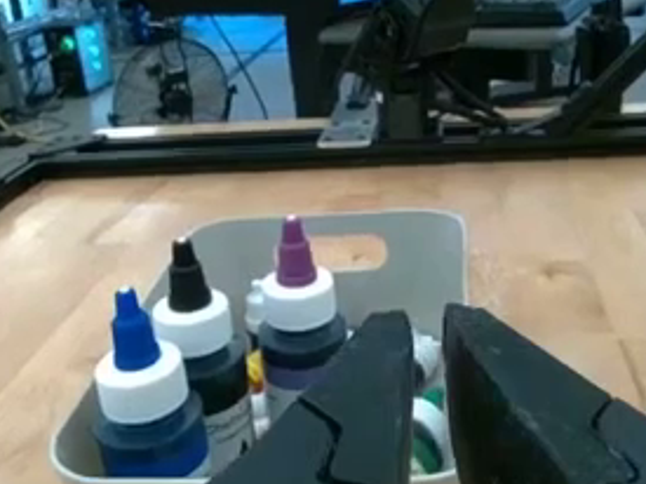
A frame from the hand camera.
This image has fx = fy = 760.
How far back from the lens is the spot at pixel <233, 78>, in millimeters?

3560 millimeters

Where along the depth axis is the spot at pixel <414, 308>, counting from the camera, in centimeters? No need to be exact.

39 centimeters

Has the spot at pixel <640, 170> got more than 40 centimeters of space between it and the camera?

yep

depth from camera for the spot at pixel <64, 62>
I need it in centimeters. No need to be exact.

454 centimeters

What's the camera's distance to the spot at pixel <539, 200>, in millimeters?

588 millimeters

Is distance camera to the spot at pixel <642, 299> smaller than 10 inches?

nope

